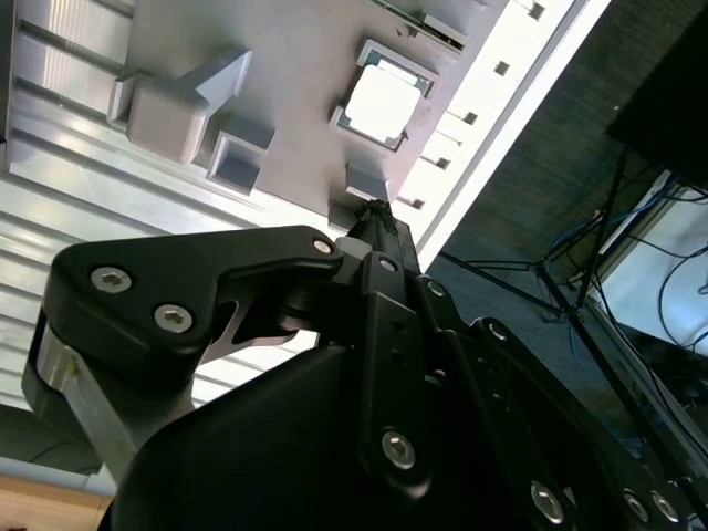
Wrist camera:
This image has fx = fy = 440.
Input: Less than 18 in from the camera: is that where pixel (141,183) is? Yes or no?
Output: yes
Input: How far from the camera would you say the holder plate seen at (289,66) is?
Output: 11.9 in
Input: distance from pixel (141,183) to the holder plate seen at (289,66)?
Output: 6.1 in
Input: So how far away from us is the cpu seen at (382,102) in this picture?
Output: 11.9 in
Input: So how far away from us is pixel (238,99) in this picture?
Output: 12.3 in
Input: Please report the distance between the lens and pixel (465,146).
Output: 13.5 in
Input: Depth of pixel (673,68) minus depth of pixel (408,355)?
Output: 38.2 in
